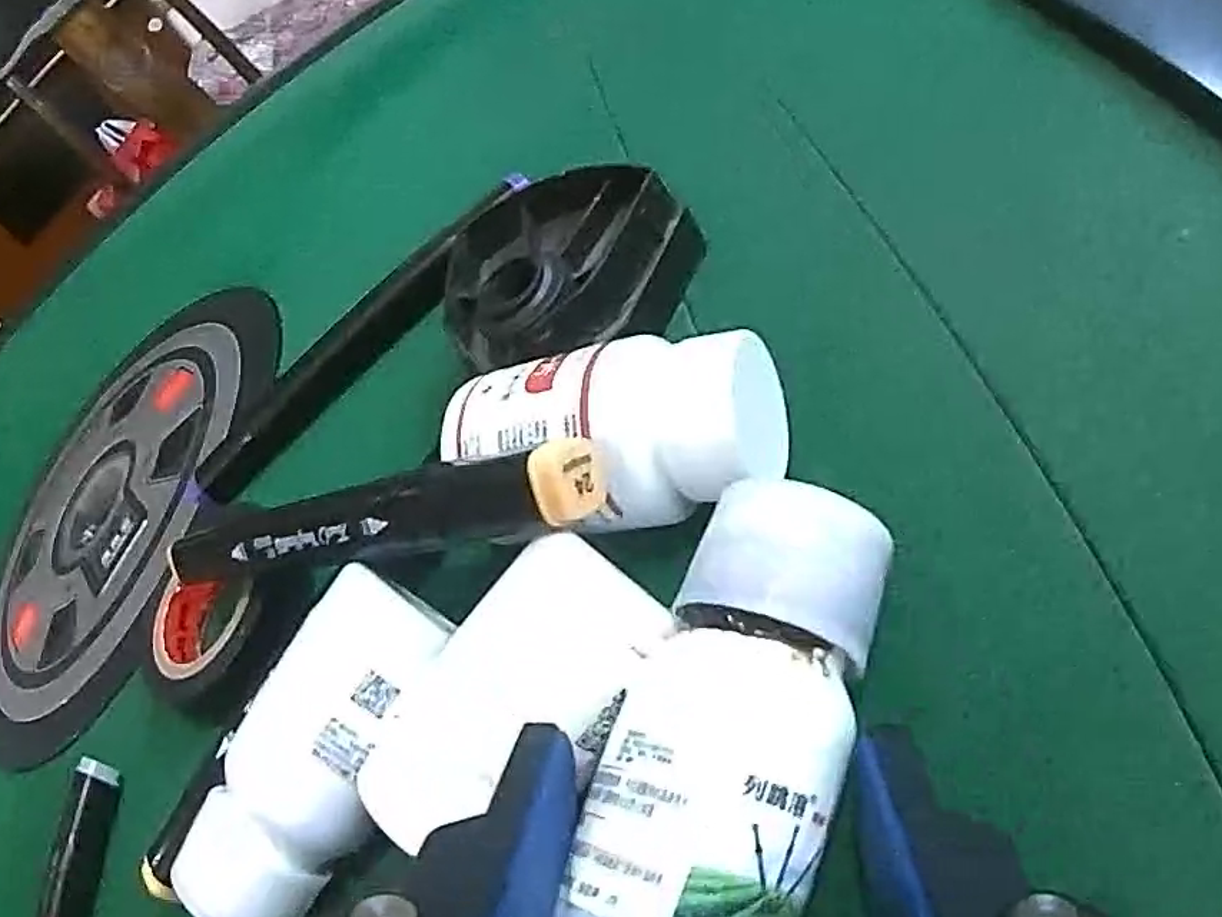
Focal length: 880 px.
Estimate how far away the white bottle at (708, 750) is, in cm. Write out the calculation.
Physical span ≈ 3.1 cm
Opposite edges: (615, 718), (839, 795)
Span in pixels = √((839 − 615)² + (795 − 718)²) = 237 px
Depth = focal length × physical span / span in pixels = 880 × 3.1 / 237 = 11.5 cm
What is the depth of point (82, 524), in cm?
30.4
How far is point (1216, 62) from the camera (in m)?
0.171
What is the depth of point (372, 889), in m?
0.156
